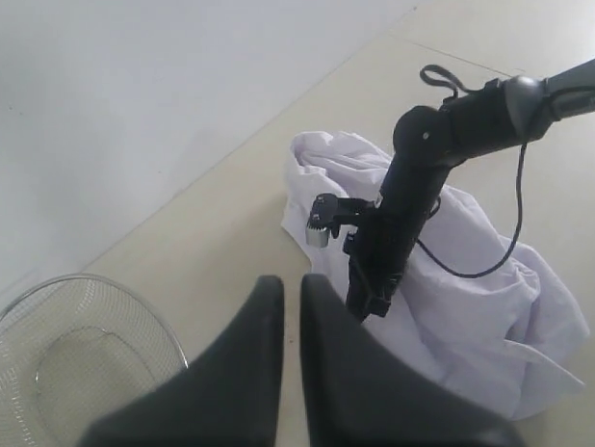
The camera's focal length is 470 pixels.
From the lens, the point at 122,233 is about 75.3 cm away.
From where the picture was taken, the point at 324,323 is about 8.9 cm away.
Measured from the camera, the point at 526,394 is 54.7 cm away.
